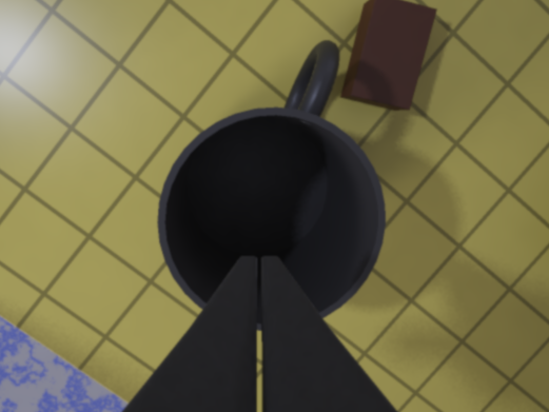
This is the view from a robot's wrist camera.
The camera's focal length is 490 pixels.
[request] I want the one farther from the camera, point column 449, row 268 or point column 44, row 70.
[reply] point column 449, row 268
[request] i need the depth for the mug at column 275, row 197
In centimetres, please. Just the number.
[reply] 30
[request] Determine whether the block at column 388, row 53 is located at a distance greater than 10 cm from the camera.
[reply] yes
